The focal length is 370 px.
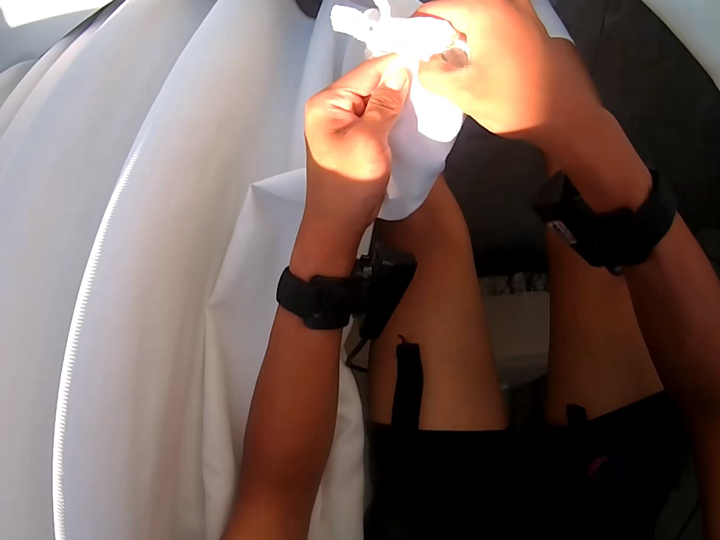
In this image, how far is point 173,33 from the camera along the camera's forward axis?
361mm

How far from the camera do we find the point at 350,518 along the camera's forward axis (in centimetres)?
30.1

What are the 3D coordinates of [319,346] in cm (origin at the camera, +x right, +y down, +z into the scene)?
(-2.7, 5.1, 24.4)

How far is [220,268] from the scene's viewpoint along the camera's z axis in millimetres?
309

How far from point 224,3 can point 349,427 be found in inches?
19.07

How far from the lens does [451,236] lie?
0.39m

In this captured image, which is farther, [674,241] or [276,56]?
[276,56]

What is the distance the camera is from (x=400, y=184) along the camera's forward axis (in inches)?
10.39

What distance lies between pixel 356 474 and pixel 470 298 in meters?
0.22

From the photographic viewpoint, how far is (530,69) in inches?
5.70

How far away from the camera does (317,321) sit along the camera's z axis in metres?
0.24

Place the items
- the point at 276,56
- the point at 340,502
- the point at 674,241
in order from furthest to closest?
1. the point at 276,56
2. the point at 340,502
3. the point at 674,241

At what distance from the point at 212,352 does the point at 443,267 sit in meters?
0.24

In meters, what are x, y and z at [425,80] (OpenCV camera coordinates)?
(0.037, -0.106, 0.187)

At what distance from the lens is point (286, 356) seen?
0.24m

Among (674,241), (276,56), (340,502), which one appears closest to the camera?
(674,241)

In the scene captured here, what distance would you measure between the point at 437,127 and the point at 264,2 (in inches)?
13.95

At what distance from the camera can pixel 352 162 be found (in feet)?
0.67

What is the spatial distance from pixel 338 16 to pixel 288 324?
0.749ft

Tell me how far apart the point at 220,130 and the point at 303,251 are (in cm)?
15.4

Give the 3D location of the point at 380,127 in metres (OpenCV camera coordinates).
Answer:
(0.012, -0.083, 0.205)

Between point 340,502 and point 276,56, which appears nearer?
point 340,502
